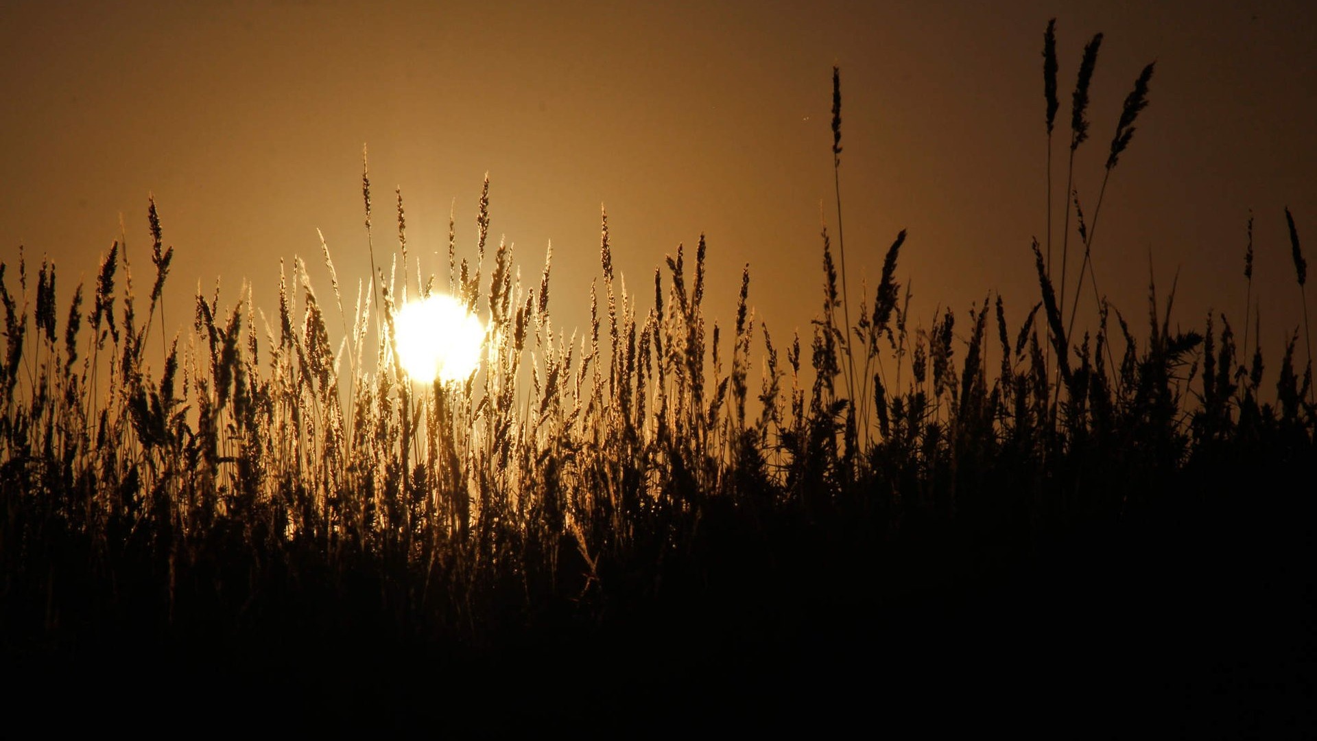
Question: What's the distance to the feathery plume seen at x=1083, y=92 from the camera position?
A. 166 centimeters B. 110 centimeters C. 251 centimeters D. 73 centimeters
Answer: B. 110 centimeters

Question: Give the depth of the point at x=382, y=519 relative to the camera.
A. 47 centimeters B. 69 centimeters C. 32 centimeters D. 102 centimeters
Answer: D. 102 centimeters

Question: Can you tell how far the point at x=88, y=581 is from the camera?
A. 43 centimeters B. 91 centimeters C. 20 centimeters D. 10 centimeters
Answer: B. 91 centimeters

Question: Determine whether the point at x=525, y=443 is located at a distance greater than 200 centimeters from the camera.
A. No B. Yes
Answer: A. No

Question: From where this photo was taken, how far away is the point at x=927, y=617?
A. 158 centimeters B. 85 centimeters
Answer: B. 85 centimeters

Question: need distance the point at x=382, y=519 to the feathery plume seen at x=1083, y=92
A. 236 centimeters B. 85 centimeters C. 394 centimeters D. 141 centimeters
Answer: B. 85 centimeters

